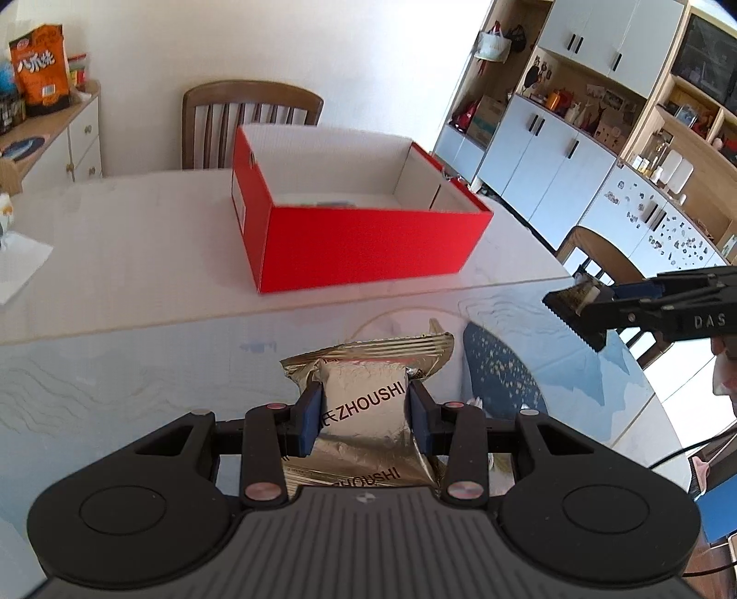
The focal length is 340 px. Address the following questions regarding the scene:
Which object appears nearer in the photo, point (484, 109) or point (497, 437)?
point (497, 437)

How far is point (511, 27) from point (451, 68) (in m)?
2.088

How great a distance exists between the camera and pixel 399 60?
1.000m

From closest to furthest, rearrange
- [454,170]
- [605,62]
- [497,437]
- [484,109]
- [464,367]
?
[497,437]
[464,367]
[605,62]
[484,109]
[454,170]

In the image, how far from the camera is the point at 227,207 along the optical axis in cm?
43.2

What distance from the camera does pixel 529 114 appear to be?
202.1cm

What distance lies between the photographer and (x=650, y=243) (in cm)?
145.1

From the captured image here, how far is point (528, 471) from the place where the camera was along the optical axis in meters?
0.068

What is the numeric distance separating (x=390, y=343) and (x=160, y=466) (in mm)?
125

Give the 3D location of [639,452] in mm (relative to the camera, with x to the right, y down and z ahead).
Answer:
(385, 205, 334)

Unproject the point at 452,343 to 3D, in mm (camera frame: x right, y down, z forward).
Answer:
(45, 19, 171)

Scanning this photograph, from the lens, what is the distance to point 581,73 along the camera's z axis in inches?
70.00

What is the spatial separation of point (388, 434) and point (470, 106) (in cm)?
311.4

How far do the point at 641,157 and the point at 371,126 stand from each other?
1773 millimetres

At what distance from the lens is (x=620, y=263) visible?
76.5cm

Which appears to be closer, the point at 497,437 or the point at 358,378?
the point at 497,437

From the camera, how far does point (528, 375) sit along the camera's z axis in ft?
1.242
